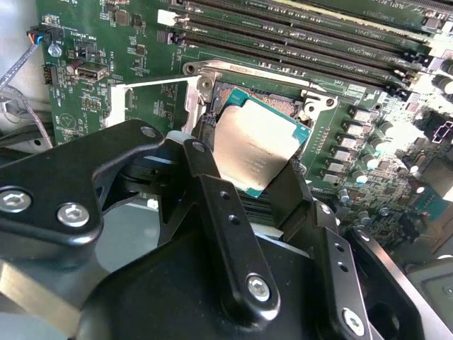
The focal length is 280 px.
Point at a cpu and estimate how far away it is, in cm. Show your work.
Position in the image: (258, 142)
Endpoints: (213, 122), (284, 164)
Apparent size = sqrt((284 - 213)**2 + (164 - 122)**2) = 82 px
Real size ~ 4.4 cm
Distance = focal length * real size / apparent size = 280 * 4.4 / 82 = 15.0 cm
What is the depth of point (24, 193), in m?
0.061
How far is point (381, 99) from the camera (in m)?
0.181
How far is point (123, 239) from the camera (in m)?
0.209
